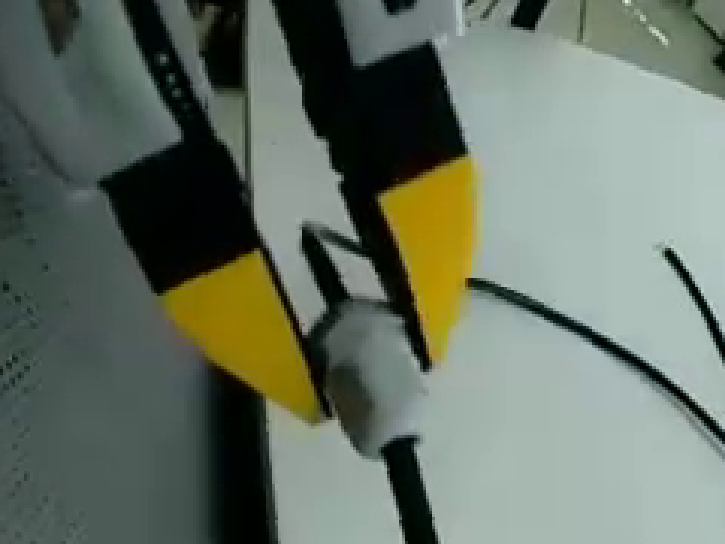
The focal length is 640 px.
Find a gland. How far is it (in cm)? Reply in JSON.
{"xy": [364, 376], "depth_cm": 12.3}
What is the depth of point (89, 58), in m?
0.085
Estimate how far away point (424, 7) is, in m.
0.102
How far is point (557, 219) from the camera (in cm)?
42.8
